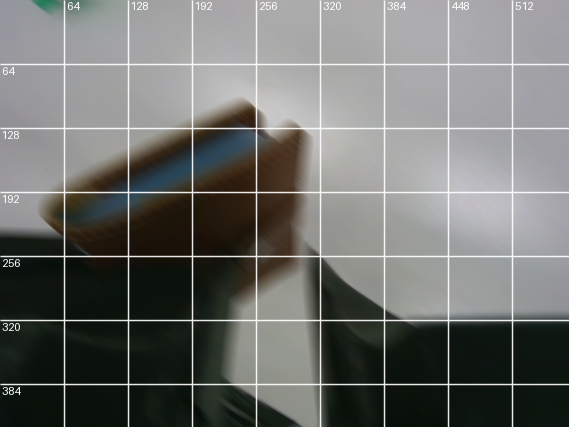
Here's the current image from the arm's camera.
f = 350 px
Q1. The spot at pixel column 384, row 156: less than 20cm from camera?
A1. No

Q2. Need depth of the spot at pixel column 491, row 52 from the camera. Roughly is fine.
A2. Approximately 29cm

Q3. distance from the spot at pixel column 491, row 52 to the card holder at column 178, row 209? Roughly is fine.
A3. Approximately 30cm

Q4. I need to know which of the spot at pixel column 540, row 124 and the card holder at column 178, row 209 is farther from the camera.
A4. The spot at pixel column 540, row 124

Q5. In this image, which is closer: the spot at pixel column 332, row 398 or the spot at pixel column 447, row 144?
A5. The spot at pixel column 332, row 398

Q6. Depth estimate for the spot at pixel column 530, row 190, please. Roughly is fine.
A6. Approximately 29cm

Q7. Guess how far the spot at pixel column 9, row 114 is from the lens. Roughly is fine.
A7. Approximately 40cm

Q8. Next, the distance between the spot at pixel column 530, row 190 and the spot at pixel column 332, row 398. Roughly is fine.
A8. Approximately 29cm

